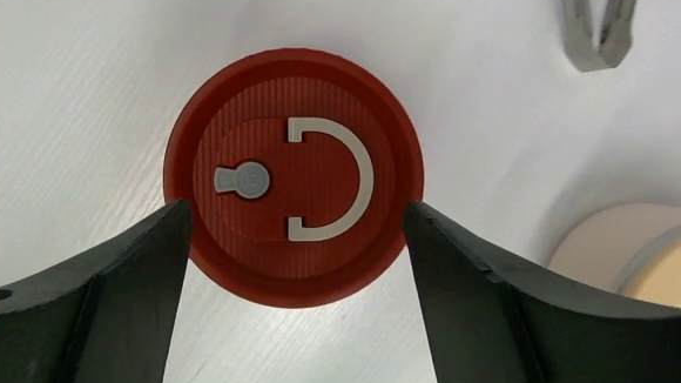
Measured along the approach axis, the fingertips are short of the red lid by 4.8 cm.
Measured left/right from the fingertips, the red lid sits 0.4 cm left.
